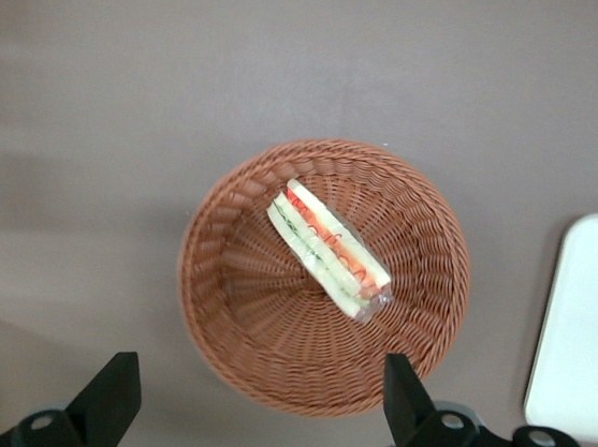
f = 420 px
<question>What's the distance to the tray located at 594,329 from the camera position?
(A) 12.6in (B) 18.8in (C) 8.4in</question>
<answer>B</answer>
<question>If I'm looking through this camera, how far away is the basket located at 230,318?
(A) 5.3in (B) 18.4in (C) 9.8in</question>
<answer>B</answer>
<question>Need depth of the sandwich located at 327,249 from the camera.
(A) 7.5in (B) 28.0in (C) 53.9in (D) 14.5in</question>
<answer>D</answer>
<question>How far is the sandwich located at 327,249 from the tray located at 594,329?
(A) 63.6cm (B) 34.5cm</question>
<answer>B</answer>
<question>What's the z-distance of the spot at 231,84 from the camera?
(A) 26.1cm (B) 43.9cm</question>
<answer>B</answer>
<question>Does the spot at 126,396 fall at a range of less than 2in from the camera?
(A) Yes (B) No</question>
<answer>B</answer>
